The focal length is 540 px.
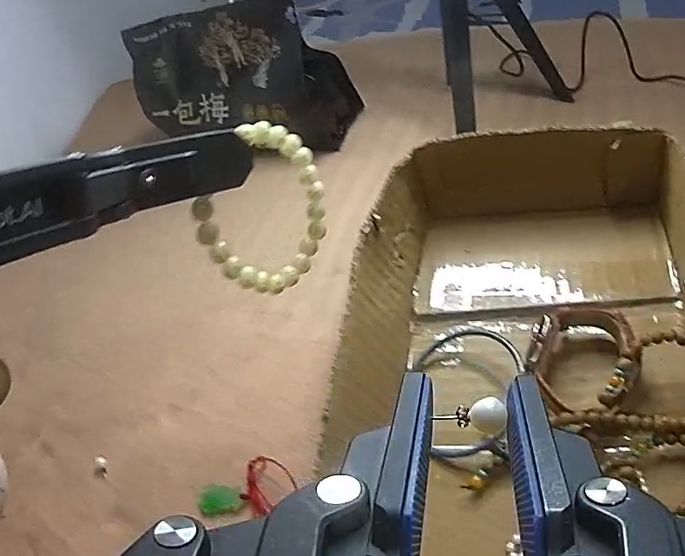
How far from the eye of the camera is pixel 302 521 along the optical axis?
7.3 cm

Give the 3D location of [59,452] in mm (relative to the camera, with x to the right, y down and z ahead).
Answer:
(-223, 132, 353)

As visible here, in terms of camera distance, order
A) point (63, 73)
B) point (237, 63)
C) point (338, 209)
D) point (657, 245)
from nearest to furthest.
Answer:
point (657, 245) < point (338, 209) < point (237, 63) < point (63, 73)

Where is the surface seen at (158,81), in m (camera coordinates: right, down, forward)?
(-0.200, -0.197, 0.507)

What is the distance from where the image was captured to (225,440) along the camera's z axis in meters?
0.31

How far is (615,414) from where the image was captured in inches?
8.38

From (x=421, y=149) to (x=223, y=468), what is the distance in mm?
225

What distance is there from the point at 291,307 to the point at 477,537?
194 mm

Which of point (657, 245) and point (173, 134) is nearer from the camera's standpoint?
point (657, 245)

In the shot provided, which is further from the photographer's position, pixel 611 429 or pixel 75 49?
pixel 75 49

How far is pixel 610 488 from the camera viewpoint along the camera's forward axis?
0.07m

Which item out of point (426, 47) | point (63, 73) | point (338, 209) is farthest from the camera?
point (63, 73)

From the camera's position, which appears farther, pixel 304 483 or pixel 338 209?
pixel 338 209

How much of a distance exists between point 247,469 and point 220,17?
35.3 cm

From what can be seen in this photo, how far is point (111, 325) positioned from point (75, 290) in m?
0.09

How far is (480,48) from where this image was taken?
504 mm

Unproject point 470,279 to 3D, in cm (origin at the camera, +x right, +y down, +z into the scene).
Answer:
(7.6, 0.1, 31.2)

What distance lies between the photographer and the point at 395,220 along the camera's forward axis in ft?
1.02

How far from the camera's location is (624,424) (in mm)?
209

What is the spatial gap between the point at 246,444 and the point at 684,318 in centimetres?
25.7

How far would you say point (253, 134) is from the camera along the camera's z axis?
16.1 centimetres

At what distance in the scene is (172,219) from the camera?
0.48 meters

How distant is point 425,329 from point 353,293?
62 mm
